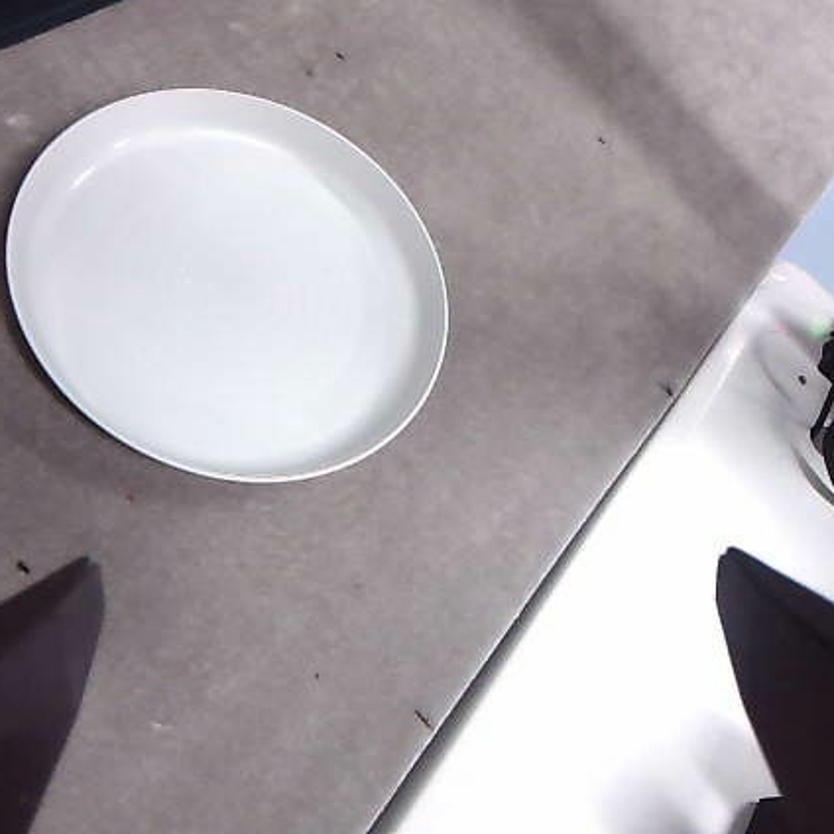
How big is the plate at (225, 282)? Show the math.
True size: about 18.9 cm
Opposite edges: (18, 189), (436, 382)
Apparent size = sqrt((436 - 18)^2 + (382 - 189)^2) = 460 px
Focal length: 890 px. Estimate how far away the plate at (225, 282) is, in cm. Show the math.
Distance from the camera = focal length * true size / apparent size = 890 * 18.9 / 460 = 36.6 cm
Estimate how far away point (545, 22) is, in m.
0.569
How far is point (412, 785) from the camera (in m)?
0.340
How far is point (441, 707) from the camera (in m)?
0.356
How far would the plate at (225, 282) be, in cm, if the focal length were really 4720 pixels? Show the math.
Distance from the camera = focal length * true size / apparent size = 4720 * 18.9 / 460 = 193.9 cm
